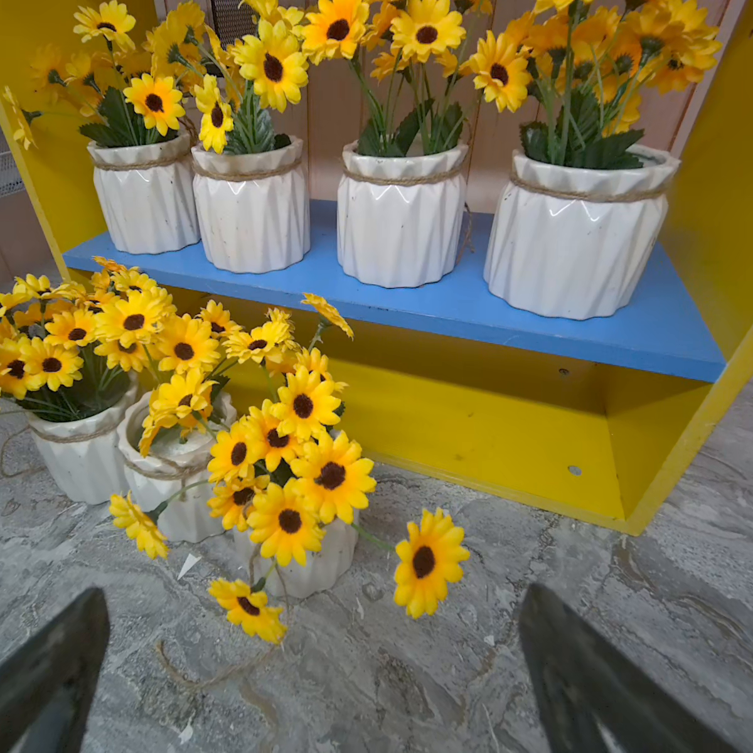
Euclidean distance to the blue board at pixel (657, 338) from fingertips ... 264 millimetres
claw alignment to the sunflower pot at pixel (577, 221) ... 147 millimetres to the right; 52 millimetres up
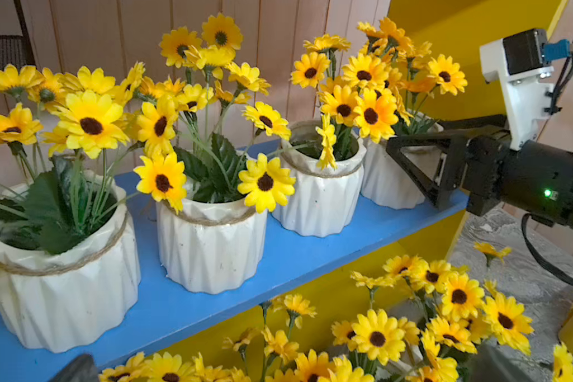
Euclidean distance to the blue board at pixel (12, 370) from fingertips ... 238 millimetres
